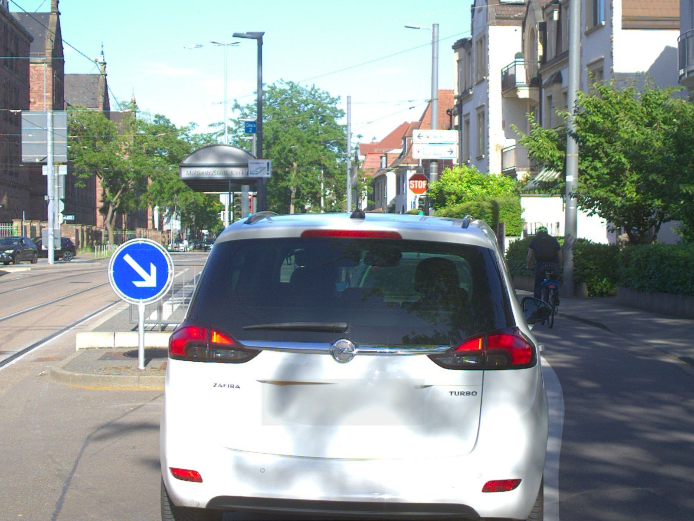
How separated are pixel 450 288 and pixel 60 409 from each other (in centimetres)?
722

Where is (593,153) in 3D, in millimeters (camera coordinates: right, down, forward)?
(5775, -2486, 34922)

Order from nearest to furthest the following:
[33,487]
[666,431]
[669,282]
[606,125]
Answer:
[33,487] → [666,431] → [669,282] → [606,125]

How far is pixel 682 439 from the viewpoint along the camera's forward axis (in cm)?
1180

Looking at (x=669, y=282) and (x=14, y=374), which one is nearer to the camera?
(x=14, y=374)

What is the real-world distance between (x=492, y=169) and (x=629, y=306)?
39.9 meters

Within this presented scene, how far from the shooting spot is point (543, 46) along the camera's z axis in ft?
217

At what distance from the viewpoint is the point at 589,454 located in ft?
36.3

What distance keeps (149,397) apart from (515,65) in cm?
5478

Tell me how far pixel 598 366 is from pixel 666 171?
1304 centimetres

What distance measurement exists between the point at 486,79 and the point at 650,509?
208ft

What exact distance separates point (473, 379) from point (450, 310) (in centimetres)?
31

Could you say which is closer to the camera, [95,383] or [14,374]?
[95,383]

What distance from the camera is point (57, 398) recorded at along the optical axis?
1432cm

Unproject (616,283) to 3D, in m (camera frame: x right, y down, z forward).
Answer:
(6.17, 0.52, 34.17)

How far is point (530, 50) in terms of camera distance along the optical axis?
6689 centimetres

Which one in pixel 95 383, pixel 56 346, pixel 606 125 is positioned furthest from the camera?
pixel 606 125

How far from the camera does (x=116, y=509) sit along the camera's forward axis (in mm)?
8181

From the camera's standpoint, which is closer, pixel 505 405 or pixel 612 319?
pixel 505 405

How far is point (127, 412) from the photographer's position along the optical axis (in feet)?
41.7

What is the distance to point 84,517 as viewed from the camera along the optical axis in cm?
804

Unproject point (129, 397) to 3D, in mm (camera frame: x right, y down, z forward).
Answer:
(-2010, 1258, 13708)

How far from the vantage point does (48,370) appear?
16276mm
